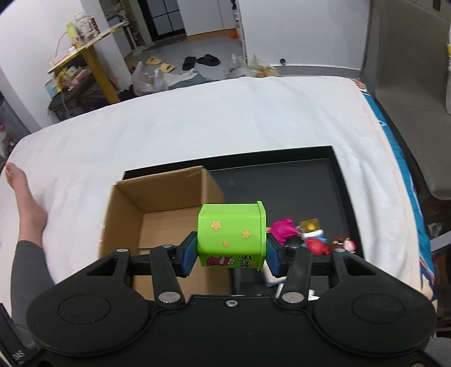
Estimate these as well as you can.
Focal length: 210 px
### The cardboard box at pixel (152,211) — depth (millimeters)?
344

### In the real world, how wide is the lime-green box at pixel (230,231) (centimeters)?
4.2

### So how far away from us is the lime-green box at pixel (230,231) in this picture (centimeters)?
12.6

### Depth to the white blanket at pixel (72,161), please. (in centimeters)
53.0

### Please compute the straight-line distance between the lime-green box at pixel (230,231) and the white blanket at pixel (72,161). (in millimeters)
660

